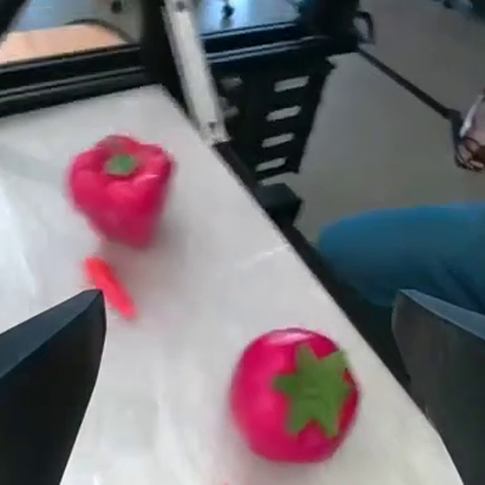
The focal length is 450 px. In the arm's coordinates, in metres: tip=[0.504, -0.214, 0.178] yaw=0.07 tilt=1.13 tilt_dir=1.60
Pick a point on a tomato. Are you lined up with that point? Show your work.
Tomato: pixel (297, 392)
Going straight down, the gripper lands: below the image
Gap right in the image ≈ 0.037 m
Gap up in the image ≈ 0.030 m
Image right, in the arm's axes = (cos(yaw), sin(yaw)) = (cos(0.07), sin(0.07)) = (0.998, 0.070)
Image up, in the arm's axes = (-sin(yaw), cos(yaw)) = (-0.070, 0.998)
Move = gap right · image right + gap up · image up = 0.037 · (0.998, 0.070) + 0.030 · (-0.070, 0.998) = (0.035, 0.033) m
Goal = tip + move = (0.504, -0.214) + (0.035, 0.033) = (0.539, -0.181) m
Distance to move = √(0.035² + 0.033²) = 0.048 m
Lined up (within 0.02 m)? 0.048 ≥ 0.02, so no
